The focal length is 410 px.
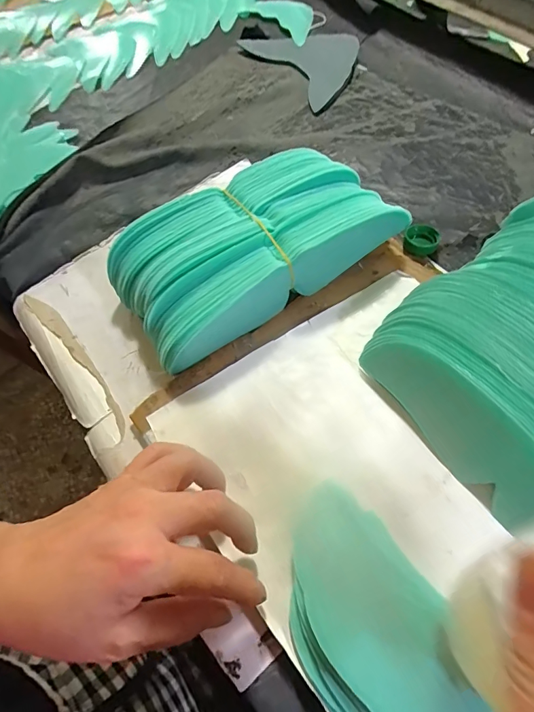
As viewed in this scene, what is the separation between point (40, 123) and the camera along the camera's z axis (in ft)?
1.686

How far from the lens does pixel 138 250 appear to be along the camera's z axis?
339 mm

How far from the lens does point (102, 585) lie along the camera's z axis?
195 millimetres

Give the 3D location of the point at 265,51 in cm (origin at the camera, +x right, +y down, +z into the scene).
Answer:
(-0.1, -40.7, 54.7)

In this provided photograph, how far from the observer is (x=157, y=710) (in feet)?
0.955

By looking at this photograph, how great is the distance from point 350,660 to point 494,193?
42.5 cm

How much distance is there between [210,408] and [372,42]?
1.780ft

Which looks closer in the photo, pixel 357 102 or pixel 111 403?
pixel 111 403

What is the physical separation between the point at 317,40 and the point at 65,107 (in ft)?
1.120

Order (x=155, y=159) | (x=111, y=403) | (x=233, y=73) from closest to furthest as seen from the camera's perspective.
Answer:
(x=111, y=403) < (x=155, y=159) < (x=233, y=73)

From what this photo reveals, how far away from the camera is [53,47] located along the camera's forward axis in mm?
595

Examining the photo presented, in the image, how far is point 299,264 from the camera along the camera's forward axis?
0.327 m

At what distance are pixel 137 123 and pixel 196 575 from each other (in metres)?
0.490

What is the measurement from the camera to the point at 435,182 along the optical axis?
0.429 metres

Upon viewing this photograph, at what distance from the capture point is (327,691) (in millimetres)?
229

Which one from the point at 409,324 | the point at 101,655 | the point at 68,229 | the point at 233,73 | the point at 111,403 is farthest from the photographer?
the point at 233,73

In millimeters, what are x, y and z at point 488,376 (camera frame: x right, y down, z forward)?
(143, 13, 263)

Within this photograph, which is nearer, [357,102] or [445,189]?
[445,189]

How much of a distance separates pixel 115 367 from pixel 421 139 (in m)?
0.408

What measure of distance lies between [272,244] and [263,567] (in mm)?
240

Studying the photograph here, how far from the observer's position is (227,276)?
1.044 feet

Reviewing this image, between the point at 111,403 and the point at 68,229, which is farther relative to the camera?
the point at 68,229

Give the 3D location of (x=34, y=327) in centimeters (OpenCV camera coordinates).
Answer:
(-22.4, -2.7, 39.4)
